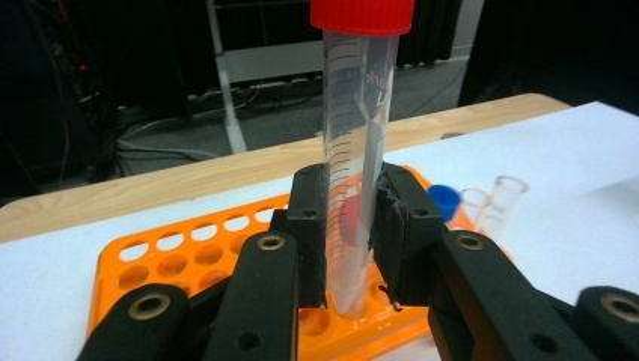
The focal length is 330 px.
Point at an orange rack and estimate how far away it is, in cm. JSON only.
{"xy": [189, 254], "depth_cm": 21.0}
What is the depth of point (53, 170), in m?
1.160
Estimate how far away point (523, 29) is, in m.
1.173
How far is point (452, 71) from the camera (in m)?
2.371
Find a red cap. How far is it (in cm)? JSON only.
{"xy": [362, 15], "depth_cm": 5.8}
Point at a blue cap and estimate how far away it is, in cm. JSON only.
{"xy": [445, 199], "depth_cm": 15.2}
